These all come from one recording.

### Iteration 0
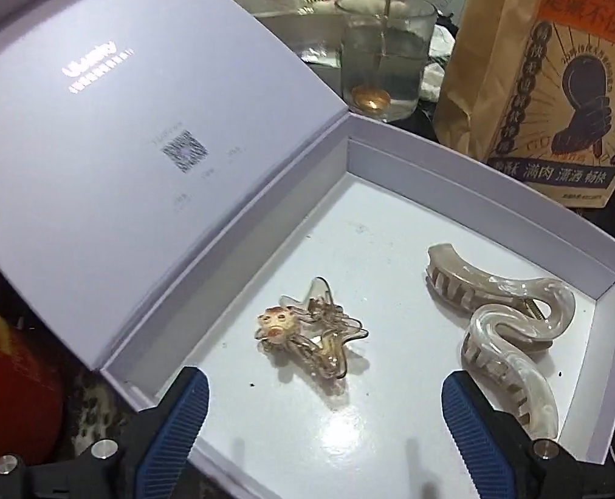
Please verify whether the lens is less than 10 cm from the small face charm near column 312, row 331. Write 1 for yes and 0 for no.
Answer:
0
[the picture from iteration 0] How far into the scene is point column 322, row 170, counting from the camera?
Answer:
about 25.1 cm

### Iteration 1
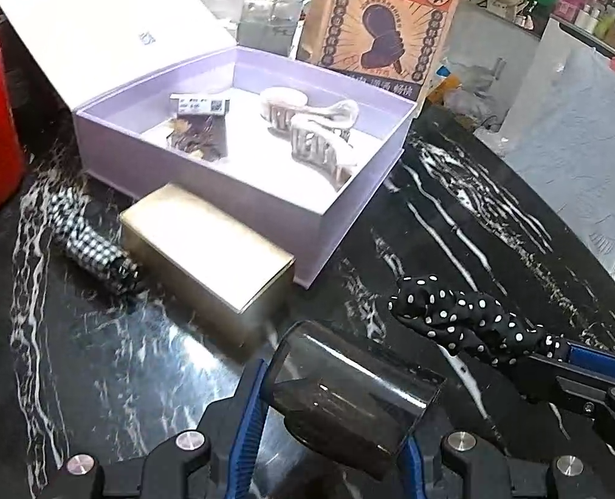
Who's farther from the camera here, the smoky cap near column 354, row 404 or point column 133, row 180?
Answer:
point column 133, row 180
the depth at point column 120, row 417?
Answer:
about 15.7 cm
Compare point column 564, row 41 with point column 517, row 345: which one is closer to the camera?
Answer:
point column 517, row 345
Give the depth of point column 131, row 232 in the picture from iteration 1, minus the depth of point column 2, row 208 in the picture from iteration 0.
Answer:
5.9 cm

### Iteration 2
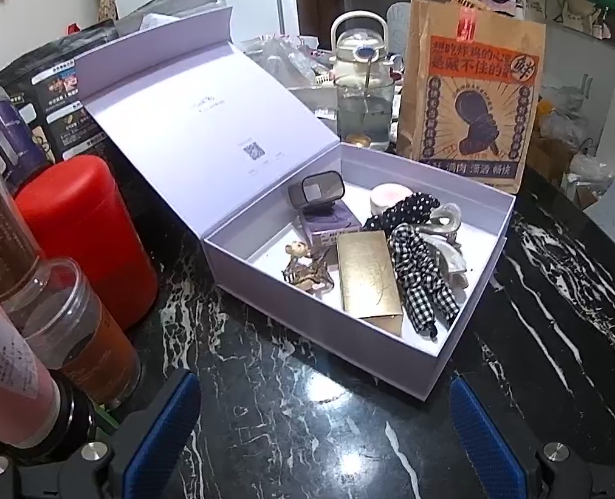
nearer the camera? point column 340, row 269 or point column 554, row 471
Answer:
point column 554, row 471
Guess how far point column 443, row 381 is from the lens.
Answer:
about 26.3 cm
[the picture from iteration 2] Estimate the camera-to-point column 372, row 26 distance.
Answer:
about 53.8 cm
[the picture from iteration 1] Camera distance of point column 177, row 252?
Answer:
about 19.0 cm
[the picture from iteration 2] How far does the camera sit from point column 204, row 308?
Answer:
about 34.4 cm
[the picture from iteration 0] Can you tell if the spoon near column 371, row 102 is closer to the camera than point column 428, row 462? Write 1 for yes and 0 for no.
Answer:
0
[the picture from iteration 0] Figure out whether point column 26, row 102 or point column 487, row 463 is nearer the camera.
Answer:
point column 487, row 463
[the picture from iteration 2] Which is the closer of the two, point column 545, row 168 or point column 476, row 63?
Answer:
point column 476, row 63
